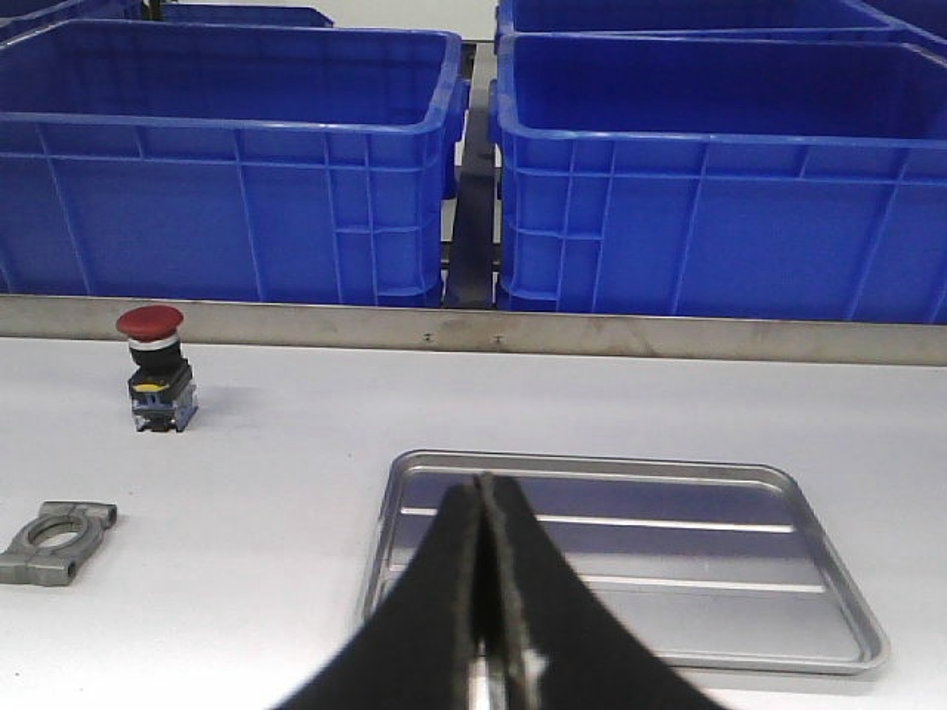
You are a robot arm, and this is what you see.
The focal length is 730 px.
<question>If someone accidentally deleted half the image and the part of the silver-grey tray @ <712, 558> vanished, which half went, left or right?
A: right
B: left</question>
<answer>A</answer>
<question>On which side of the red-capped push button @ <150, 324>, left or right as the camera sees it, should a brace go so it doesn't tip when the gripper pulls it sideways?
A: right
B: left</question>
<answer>A</answer>
